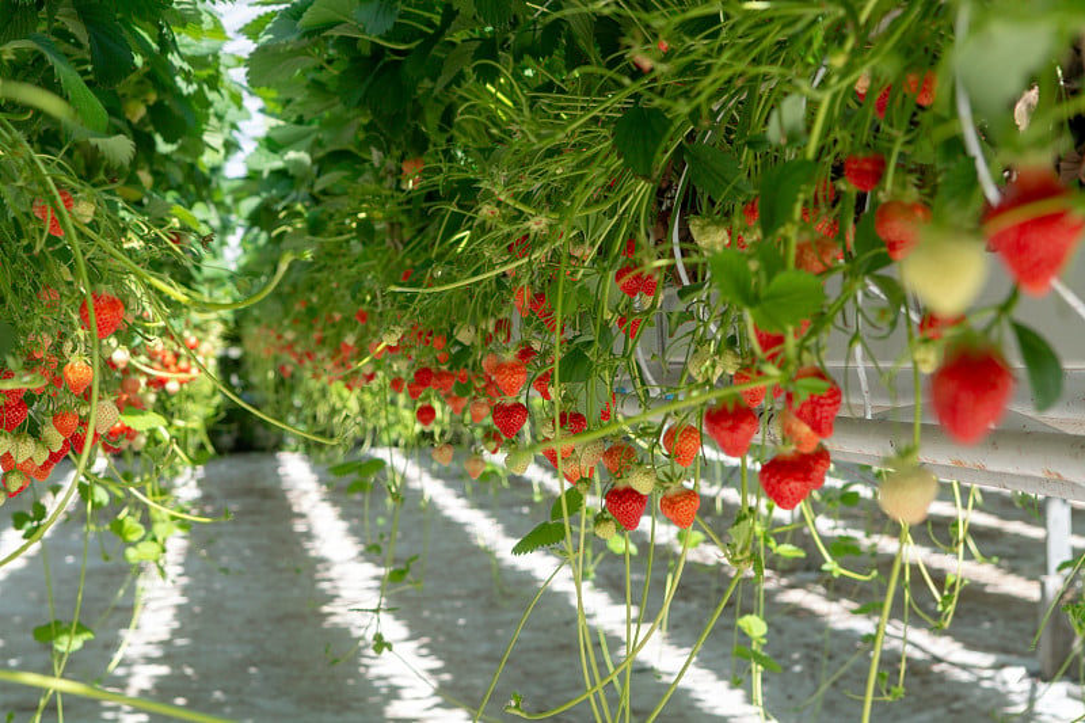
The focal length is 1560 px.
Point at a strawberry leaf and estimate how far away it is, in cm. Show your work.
Position in the image: (1039, 366)
Endpoints: (1023, 324), (1053, 403)
Span in pixels = √((1053 − 1023)² + (403 − 324)²) = 85 px
Physical span ≈ 3.6 cm
Distance from the camera = focal length × physical span / span in pixels = 1560 × 3.6 / 85 = 66.1 cm
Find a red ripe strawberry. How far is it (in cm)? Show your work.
Position in the image: (971, 391)
Endpoints: (962, 442), (979, 343)
Span in pixels = √((979 − 962)² + (442 − 343)²) = 100 px
Physical span ≈ 4.1 cm
Distance from the camera = focal length × physical span / span in pixels = 1560 × 4.1 / 100 = 64.0 cm
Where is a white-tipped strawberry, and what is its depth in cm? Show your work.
Position in the image: (945, 273)
Endpoints: (901, 278), (986, 267)
Span in pixels = √((986 − 901)² + (278 − 267)²) = 86 px
Physical span ≈ 3.2 cm
Distance from the camera = focal length × physical span / span in pixels = 1560 × 3.2 / 86 = 58.0 cm
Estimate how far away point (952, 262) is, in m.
0.581
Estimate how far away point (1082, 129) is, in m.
0.919
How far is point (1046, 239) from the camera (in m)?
0.565
